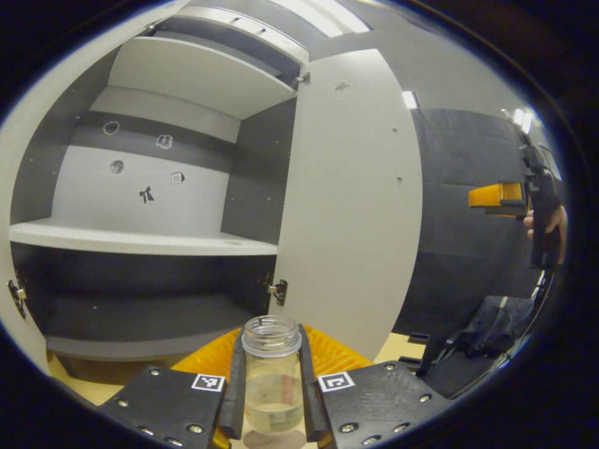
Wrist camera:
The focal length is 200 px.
[request] What distance is point (241, 82) from the camera at? In centimeters, please. Roughly is fine. Format: JSON
[reply] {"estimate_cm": 39}
[request] How far into the scene is point (170, 172), counting from the camera? In centimeters, please. Roughly is fine. Format: JSON
[reply] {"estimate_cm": 43}
[request] does point (248, 91) sit further than 100 cm away from the lens
Format: JSON
[reply] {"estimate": false}
[request] Guess how far point (331, 294) is from the lens. In centimeters, please. Roughly is fine. Format: JSON
[reply] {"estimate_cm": 31}
[request] Calculate the distance from point (241, 82) to point (331, 294). In centimeters, please. Roughly is fine. Format: JSON
[reply] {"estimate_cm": 61}
[request] Who is nearer to the camera, point (325, 226) or point (218, 164)? Format: JSON
[reply] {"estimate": "point (325, 226)"}
